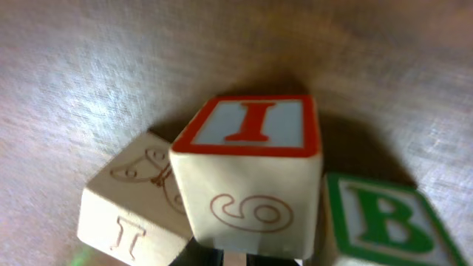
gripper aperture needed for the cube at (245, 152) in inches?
That'd be about 1.1 inches.

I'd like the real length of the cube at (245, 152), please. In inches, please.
around 1.6 inches

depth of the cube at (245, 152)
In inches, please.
Roughly 1.8 inches.

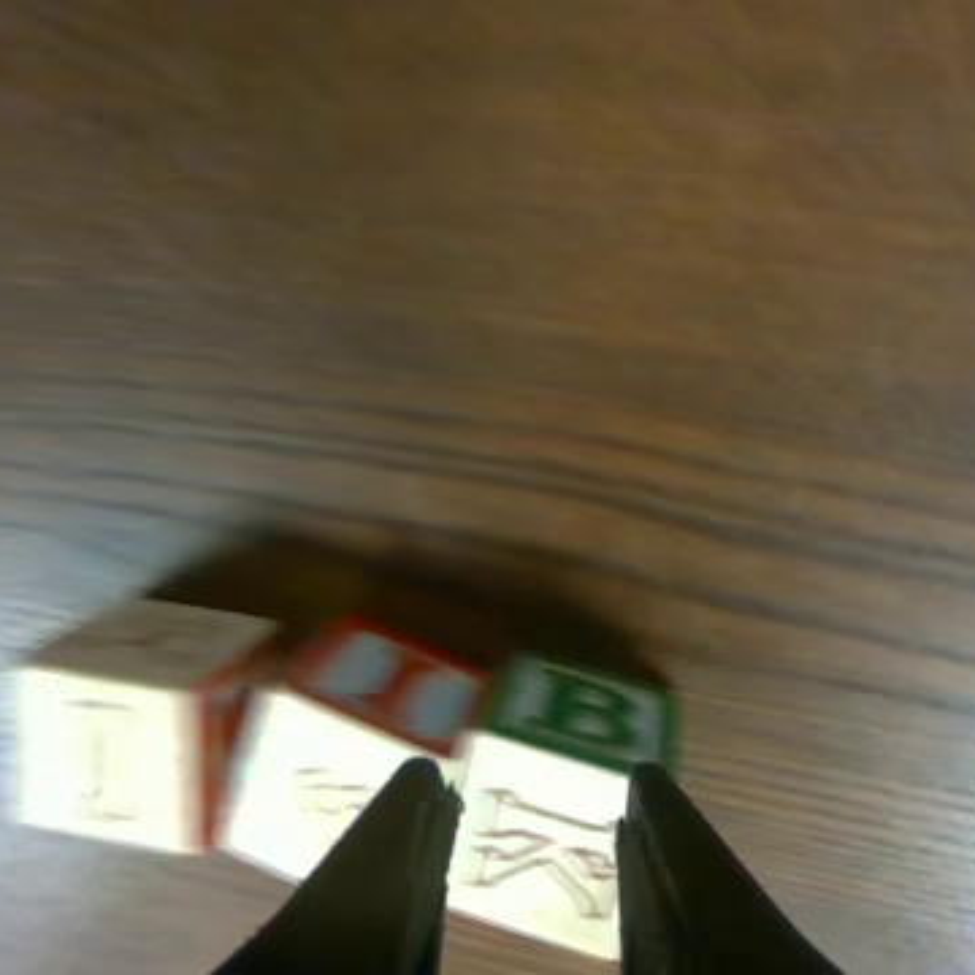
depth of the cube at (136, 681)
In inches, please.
Roughly 5.2 inches.

